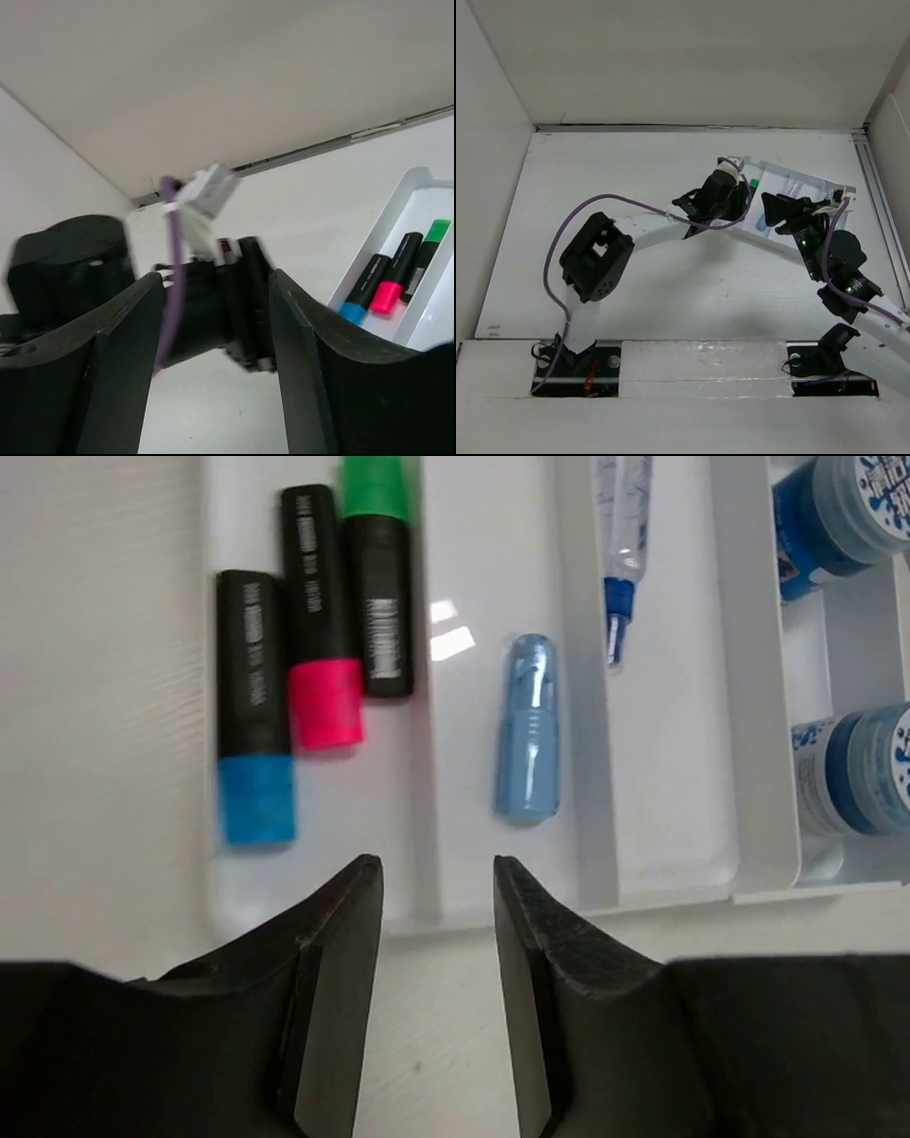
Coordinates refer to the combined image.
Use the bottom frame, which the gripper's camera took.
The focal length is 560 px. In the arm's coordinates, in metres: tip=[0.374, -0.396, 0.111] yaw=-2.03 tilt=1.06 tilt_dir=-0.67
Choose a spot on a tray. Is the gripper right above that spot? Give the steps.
Tray: pixel (427, 919)
Spot straight below the gripper: (371, 870)
Offset right in the picture ≈ 0.024 m
Offset up in the picture ≈ -0.022 m
Picture right, in the arm's axes = (cos(yaw), sin(yaw)) = (cos(-2.03), sin(-2.03)) = (-0.443, -0.896)
Picture up, in the arm's axes = (-sin(yaw), cos(yaw)) = (0.896, -0.443)
Move = offset right × picture right + offset up × picture up = 0.024 × (-0.443, -0.896) + (-0.022) × (0.896, -0.443) = (-0.030, -0.012) m
Goal = tip + move = (0.374, -0.396) + (-0.030, -0.012) = (0.344, -0.408) m
Distance to move = √((-0.030)² + (-0.012)²) = 0.032 m
Lined up (within 0.02 m)? 0.032 ≥ 0.02, so no
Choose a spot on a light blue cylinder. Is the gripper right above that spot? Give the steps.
Light blue cylinder: pixel (532, 727)
Spot straight below the gripper: (371, 870)
Offset right in the picture ≈ 0.068 m
Offset up in the picture ≈ 0.063 m
Picture right, in the arm's axes = (cos(yaw), sin(yaw)) = (cos(-2.03), sin(-2.03)) = (-0.443, -0.896)
Picture up, in the arm's axes = (-sin(yaw), cos(yaw)) = (0.896, -0.443)
Move = offset right × picture right + offset up × picture up = 0.068 × (-0.443, -0.896) + 0.063 × (0.896, -0.443) = (0.026, -0.089) m
Goal = tip + move = (0.374, -0.396) + (0.026, -0.089) = (0.400, -0.485) m
Distance to move = √(0.026² + (-0.089)²) = 0.093 m
Lined up (within 0.02 m)? 0.093 ≥ 0.02, so no
